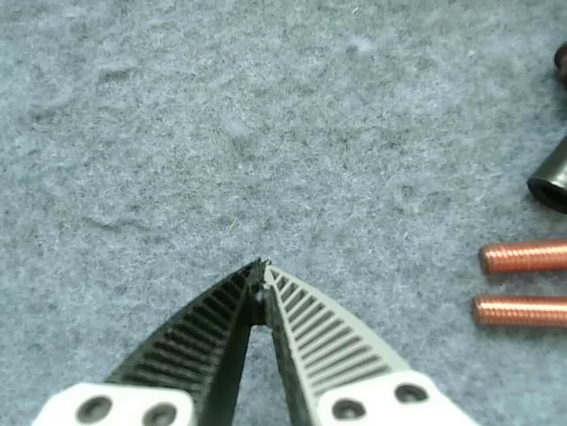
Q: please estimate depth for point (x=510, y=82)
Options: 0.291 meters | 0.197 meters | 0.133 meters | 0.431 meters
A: 0.133 meters
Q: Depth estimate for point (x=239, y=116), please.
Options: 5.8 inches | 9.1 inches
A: 5.8 inches
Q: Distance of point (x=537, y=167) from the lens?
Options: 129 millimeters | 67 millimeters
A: 129 millimeters
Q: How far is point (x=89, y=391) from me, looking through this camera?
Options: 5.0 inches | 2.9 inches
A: 2.9 inches
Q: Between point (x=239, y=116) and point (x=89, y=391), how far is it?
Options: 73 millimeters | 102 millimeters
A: 102 millimeters
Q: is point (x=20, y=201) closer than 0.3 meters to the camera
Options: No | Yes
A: Yes
